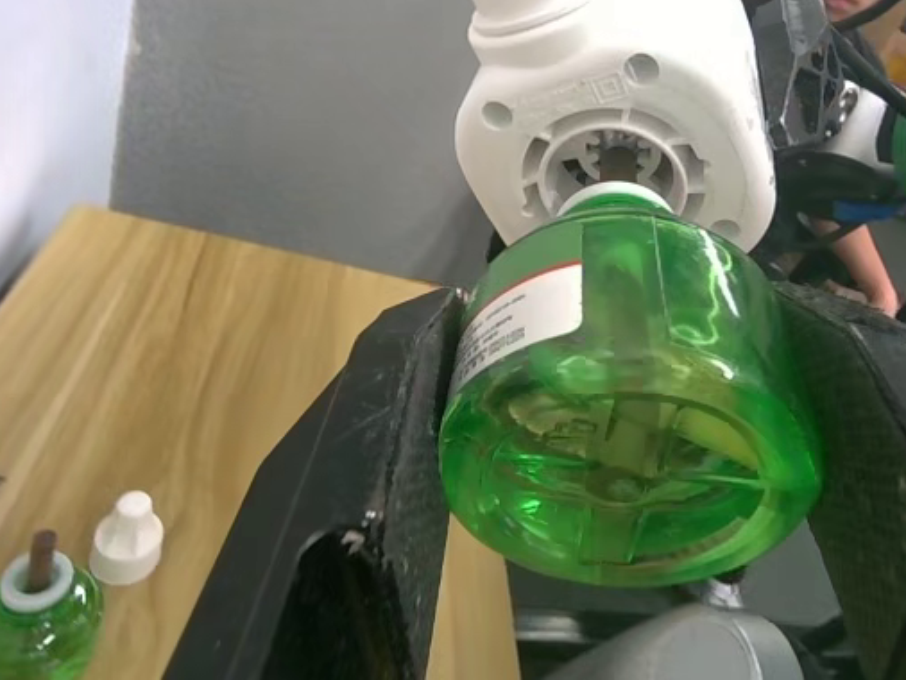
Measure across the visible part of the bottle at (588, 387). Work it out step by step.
Physical size ≈ 3.7 cm
Edges: (450, 387), (797, 387)
Size in pixels = 797 − 450 = 347 px
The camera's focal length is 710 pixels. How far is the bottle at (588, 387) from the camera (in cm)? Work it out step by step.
Depth = focal length × physical size / size in pixels = 710 × 3.7 / 347 = 7.6 cm
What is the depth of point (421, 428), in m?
0.072
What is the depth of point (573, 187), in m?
0.125
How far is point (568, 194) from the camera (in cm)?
12.6
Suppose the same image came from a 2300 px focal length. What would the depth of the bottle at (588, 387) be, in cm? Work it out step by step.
Depth = focal length × physical size / size in pixels = 2300 × 3.7 / 347 = 24.5 cm
